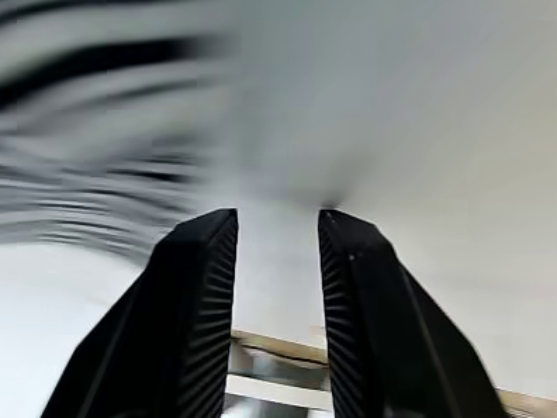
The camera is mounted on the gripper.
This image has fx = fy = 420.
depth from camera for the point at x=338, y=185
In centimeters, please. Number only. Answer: 8.4
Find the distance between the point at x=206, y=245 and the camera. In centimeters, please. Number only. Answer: 7.2
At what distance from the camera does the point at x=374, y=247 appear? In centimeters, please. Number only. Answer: 6.8
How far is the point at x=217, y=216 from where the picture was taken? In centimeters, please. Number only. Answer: 7.7
